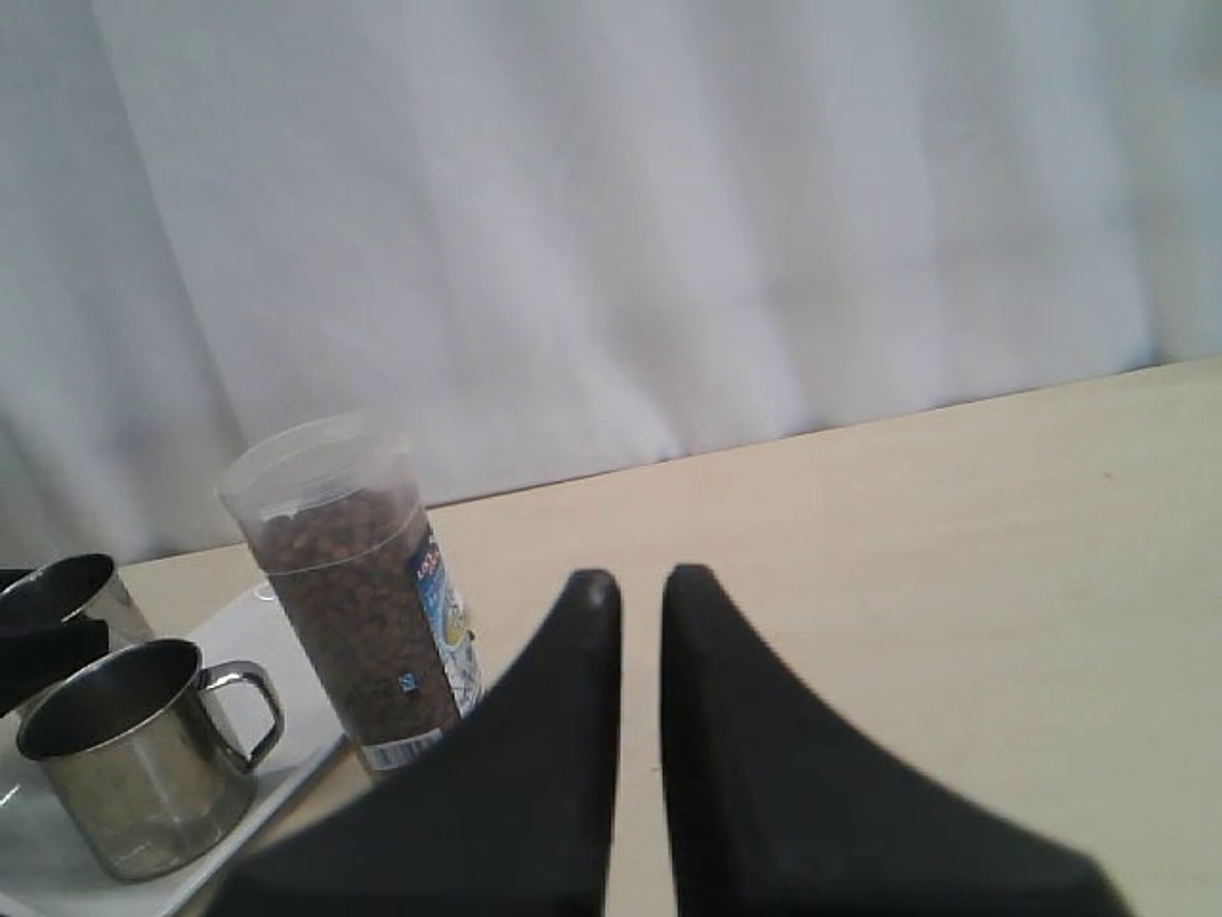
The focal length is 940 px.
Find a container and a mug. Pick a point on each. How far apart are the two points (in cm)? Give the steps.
Container: pixel (325, 505), depth ~ 40.0 cm
Mug: pixel (138, 759), depth ~ 42.4 cm
Difference across the image ~ 14.6 cm
Depth difference = 42.4 - 40.0 = 2.4 cm
Straight-line distance = sqrt(difference across the image**2 + depth difference**2) = sqrt(14.6**2 + 2.4**2) = 14.8 cm
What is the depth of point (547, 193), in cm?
65.6
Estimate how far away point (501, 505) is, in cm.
72.6
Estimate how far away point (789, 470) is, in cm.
65.5
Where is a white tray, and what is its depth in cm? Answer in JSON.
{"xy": [69, 889], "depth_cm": 45.3}
